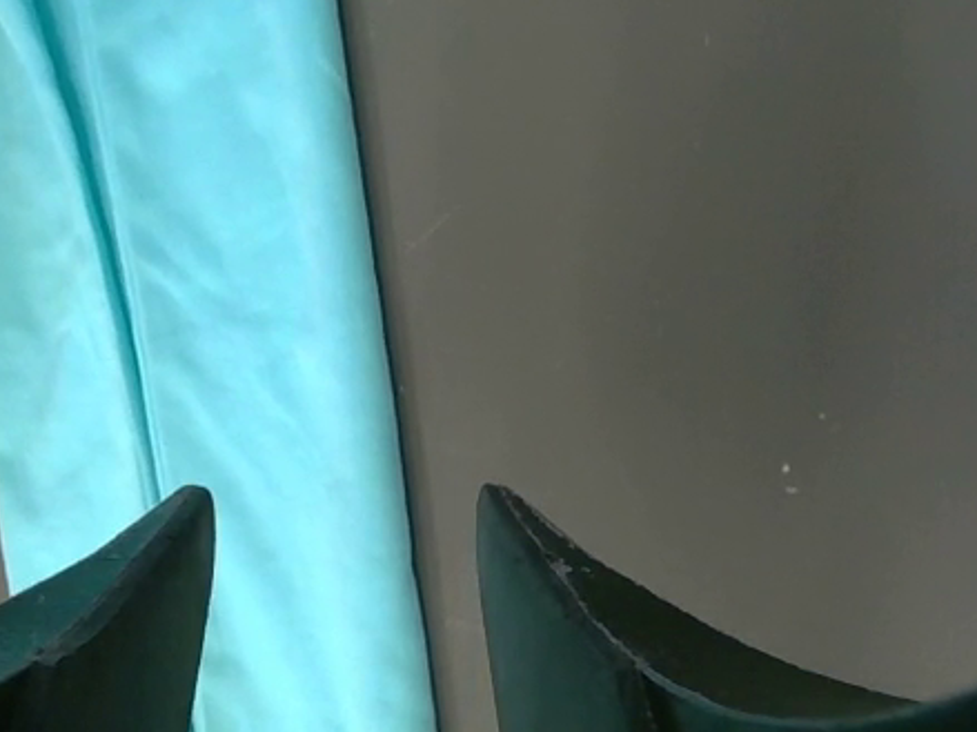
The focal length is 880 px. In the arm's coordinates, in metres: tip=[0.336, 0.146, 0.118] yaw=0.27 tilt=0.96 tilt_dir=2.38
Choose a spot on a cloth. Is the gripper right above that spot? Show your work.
Cloth: at (125, 25)
Where the gripper would land: (580, 434)
Gap right in the picture: about -0.169 m
Gap up in the picture: about 0.133 m
Picture right, in the arm's axes = (cos(yaw), sin(yaw)) = (cos(0.27), sin(0.27)) = (0.964, 0.267)
Picture up, in the arm's axes = (-sin(yaw), cos(yaw)) = (-0.267, 0.964)
Move = gap right * picture right + gap up * picture up = -0.169 * (0.964, 0.267) + 0.133 * (-0.267, 0.964) = (-0.198, 0.083) m
Target = tip + move = (0.336, 0.146) + (-0.198, 0.083) = (0.138, 0.229) m
Distance to move = sqrt((-0.198)^2 + 0.083^2) = 0.215 m
Lined up (within 0.02 m)? 0.215 >= 0.02, so no
